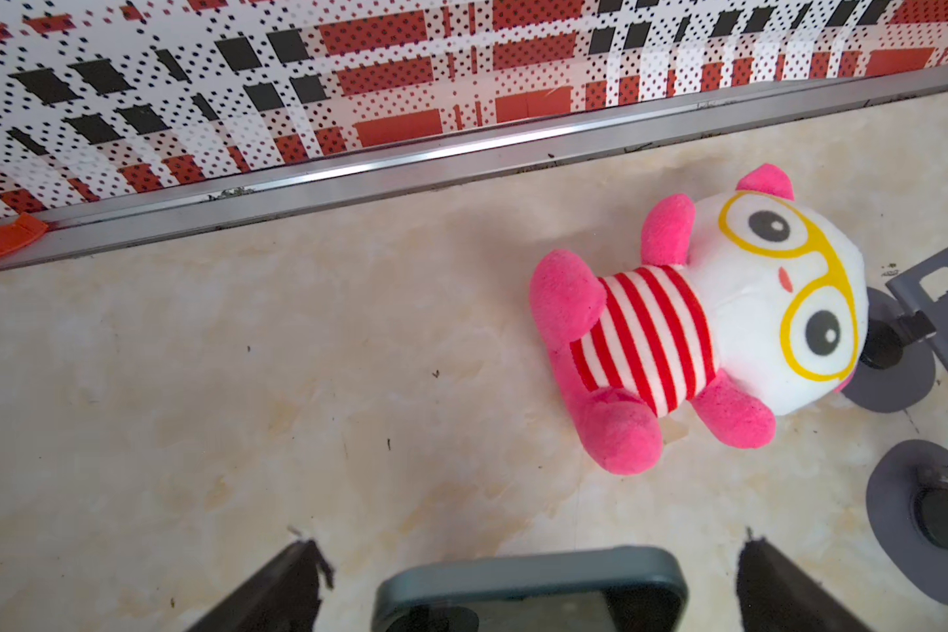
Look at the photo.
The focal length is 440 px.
To reach the plush toy, the phone would have to move horizontally in the image, toward the right.
toward the phone, the camera-relative depth direction for the plush toy: closer
Considering only the image's vertical axis, the way the plush toy lies from the phone is up.
